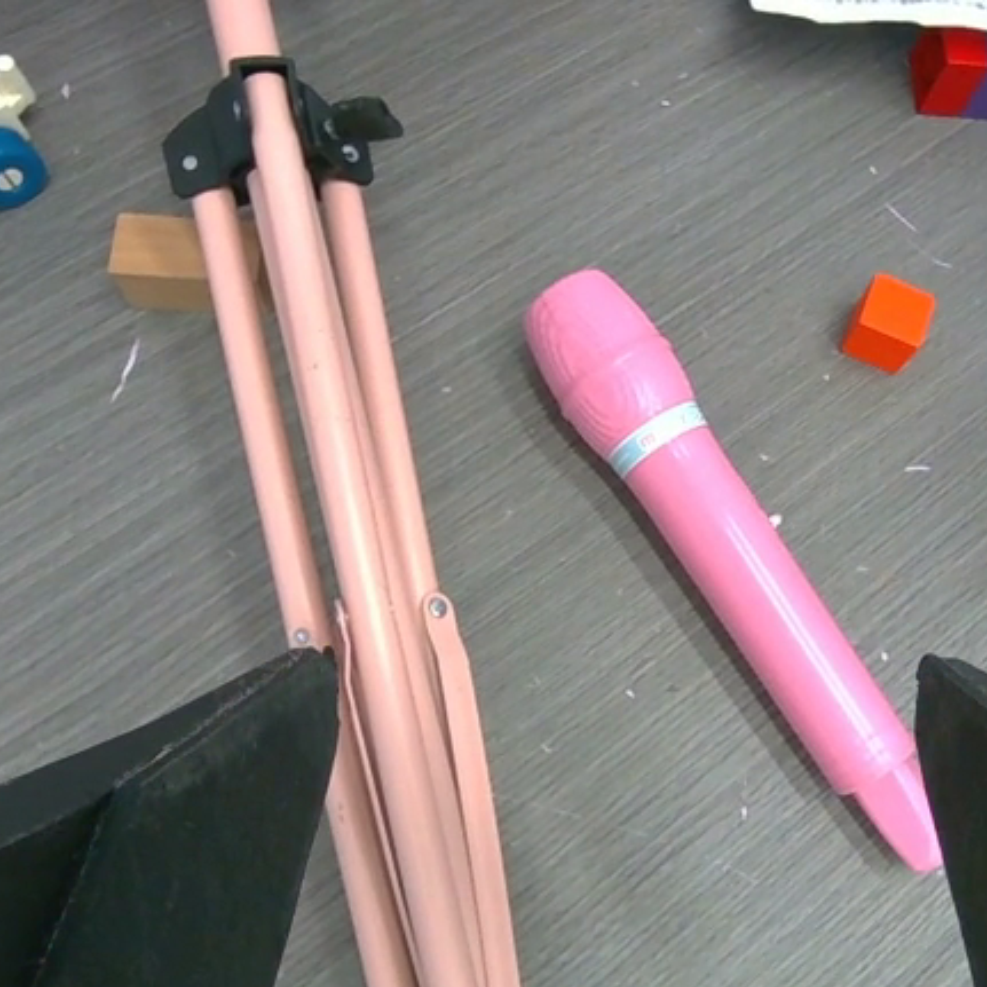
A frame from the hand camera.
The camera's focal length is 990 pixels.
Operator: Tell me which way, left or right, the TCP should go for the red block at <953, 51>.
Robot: right
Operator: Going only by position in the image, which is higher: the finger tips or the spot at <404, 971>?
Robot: the finger tips
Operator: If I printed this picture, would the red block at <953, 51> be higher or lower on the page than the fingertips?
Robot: higher
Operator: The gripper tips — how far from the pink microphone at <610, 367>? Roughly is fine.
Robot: 20 cm
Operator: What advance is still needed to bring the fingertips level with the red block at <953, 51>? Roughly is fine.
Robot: 34 cm
